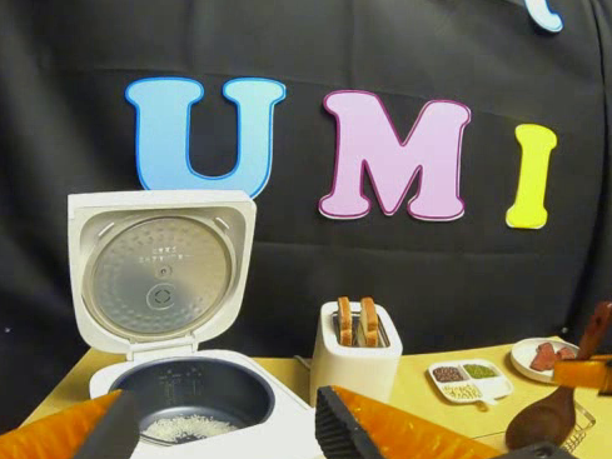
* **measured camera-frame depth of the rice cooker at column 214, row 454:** 0.302m
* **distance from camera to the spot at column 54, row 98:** 0.670m
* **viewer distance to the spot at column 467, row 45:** 0.833m
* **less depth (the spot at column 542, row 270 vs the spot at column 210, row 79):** the spot at column 210, row 79
